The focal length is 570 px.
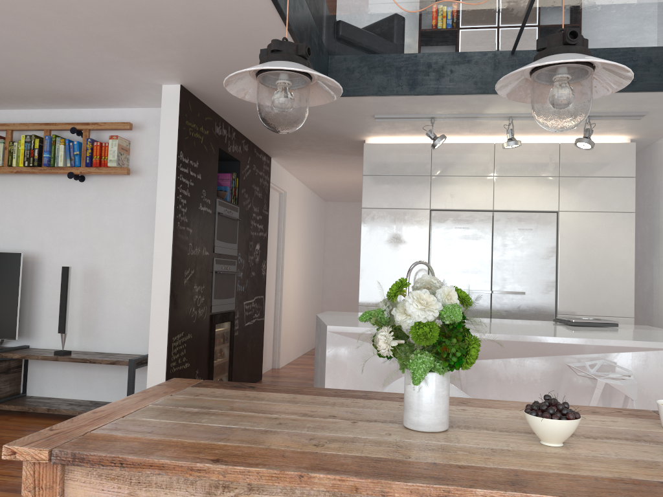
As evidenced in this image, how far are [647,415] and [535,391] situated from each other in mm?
1390

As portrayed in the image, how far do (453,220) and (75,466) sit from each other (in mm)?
4356

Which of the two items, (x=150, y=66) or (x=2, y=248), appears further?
(x=2, y=248)

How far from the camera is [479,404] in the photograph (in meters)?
2.02

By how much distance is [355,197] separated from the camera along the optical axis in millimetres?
9524

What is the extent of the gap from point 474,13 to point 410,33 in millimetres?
468

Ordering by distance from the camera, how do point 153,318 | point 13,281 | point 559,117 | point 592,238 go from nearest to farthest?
point 559,117 < point 153,318 < point 13,281 < point 592,238

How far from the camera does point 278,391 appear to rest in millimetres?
2115

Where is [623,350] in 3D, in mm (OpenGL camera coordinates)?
(1624, -566, -3189)

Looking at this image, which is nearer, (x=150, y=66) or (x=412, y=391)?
(x=412, y=391)

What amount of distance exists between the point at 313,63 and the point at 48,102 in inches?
94.8

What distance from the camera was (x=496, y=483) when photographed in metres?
1.22

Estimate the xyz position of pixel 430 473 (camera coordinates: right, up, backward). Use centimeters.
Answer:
(22, -50, -127)

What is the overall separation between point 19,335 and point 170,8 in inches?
128

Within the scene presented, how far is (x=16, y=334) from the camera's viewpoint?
4.60 meters

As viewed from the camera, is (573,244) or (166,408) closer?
(166,408)

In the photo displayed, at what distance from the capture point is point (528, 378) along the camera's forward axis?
331 cm

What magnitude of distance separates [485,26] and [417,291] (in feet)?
8.81

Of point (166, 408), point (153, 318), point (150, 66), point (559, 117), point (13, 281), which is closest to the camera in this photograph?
point (559, 117)

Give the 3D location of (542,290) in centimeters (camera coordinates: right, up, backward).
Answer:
(188, -38, -510)

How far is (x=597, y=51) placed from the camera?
3954mm

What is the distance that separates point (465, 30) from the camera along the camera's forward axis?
3.75 meters

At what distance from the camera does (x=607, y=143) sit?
5.07 metres
